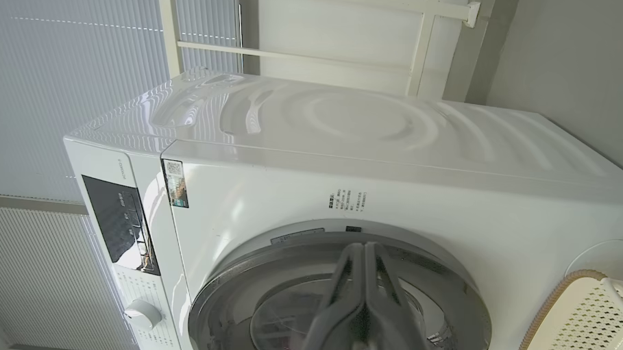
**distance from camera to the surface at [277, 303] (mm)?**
526

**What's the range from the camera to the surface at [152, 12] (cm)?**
144.2

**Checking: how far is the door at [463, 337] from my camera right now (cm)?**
47.7

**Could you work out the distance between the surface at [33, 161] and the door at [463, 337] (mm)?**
2071

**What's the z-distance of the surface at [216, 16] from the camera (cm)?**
143.0

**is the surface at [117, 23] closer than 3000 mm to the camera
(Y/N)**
Y

